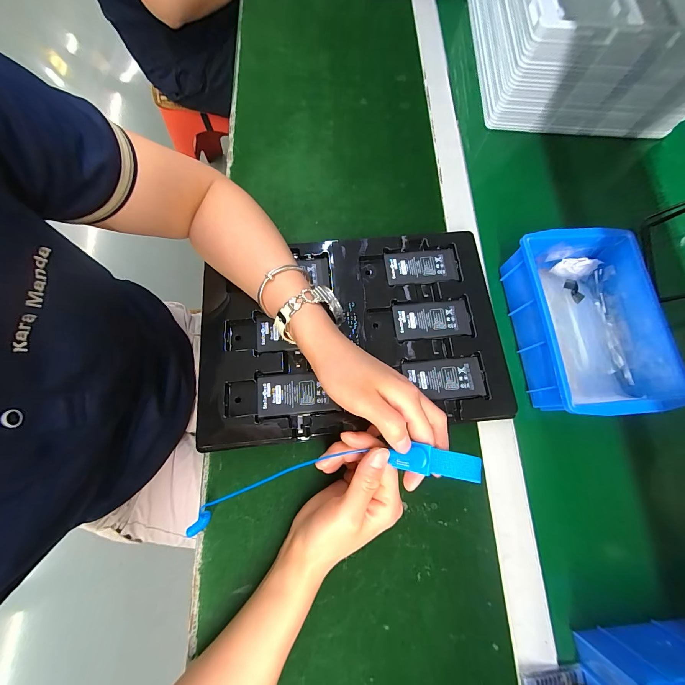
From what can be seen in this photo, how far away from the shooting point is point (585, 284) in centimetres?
37.4

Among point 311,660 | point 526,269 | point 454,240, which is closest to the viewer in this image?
point 311,660

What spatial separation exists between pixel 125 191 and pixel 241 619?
0.363m

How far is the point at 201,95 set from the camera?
28.94 inches

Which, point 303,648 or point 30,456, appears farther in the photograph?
point 303,648

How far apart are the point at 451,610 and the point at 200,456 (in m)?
0.362

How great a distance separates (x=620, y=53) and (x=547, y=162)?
0.181m

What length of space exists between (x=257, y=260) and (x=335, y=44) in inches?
18.88

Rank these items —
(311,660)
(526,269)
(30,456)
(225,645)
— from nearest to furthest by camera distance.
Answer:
(30,456), (225,645), (311,660), (526,269)

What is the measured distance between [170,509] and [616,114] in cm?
85.2

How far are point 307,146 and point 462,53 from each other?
37.2 centimetres

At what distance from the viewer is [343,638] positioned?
28.0cm

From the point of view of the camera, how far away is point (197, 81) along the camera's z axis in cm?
70.1

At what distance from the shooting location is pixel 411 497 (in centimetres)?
31.5

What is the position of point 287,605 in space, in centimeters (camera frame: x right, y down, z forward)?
(-4.3, 20.7, 23.6)

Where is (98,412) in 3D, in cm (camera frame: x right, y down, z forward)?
(-21.7, 6.2, 26.7)

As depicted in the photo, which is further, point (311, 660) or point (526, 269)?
point (526, 269)

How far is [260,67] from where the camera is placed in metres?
0.476

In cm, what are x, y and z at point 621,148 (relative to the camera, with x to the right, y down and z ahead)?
(45.6, -31.7, 49.1)

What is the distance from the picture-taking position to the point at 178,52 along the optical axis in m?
0.647

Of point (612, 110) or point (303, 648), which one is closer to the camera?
point (303, 648)

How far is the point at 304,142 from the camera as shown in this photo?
0.444 m

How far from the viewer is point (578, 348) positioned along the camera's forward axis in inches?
13.56
